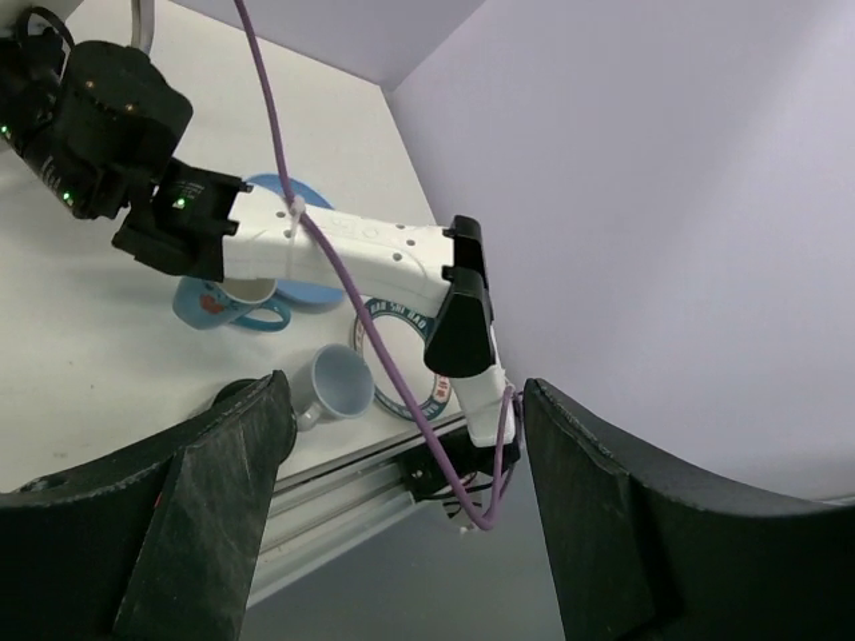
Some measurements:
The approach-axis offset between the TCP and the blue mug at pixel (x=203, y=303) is 26 cm.
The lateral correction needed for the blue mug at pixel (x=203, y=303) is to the left.
